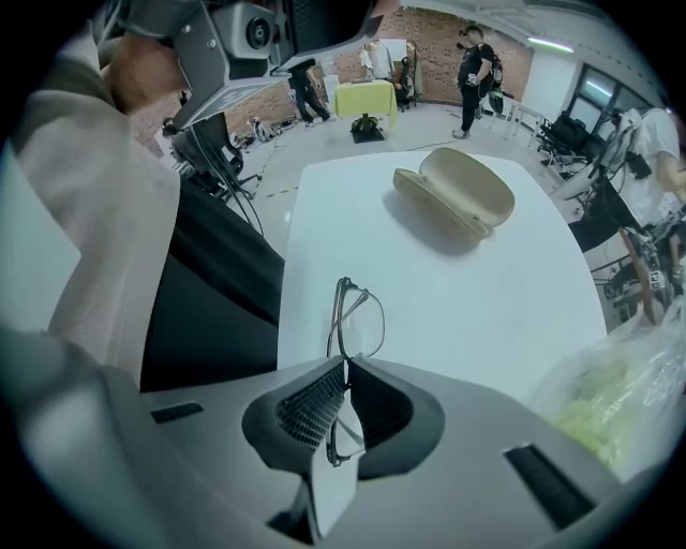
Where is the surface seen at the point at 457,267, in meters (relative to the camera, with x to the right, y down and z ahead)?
(0.147, -0.015, 0.193)

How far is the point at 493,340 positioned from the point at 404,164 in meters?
0.360

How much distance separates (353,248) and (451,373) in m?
0.202

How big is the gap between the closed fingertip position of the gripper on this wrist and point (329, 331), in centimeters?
8.3

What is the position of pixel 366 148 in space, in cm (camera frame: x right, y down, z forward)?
(24.3, -166.5, 174.1)

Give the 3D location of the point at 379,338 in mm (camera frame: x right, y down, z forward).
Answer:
(38, 68, 177)

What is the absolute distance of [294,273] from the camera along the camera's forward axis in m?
0.223

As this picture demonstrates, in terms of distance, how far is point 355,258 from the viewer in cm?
22.0

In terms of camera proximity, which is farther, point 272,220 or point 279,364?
point 272,220

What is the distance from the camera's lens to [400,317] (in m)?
0.182

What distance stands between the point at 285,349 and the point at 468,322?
0.228m

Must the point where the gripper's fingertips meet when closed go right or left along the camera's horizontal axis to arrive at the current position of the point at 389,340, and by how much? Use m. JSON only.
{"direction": "right", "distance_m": 0.055}

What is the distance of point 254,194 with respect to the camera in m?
1.721

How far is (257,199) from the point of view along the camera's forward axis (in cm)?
165.7

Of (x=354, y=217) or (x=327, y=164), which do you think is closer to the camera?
(x=354, y=217)

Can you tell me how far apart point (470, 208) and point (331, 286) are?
25.0 cm

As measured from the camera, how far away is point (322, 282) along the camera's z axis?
21.3cm

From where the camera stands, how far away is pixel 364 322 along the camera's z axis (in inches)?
7.30

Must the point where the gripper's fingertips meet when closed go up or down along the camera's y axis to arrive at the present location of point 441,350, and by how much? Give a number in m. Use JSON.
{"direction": "down", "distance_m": 0.028}

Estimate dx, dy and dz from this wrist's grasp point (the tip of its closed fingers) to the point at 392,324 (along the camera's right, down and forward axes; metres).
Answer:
(0.060, 0.000, 0.075)

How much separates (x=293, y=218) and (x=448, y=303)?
0.894 feet

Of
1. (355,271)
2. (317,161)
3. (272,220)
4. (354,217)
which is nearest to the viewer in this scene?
(355,271)

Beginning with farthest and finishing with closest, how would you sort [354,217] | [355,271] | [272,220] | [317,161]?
1. [317,161]
2. [272,220]
3. [354,217]
4. [355,271]

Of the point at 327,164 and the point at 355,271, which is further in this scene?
the point at 327,164

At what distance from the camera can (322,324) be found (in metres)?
0.193

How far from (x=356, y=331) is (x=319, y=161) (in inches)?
87.92

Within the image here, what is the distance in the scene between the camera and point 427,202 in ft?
0.609
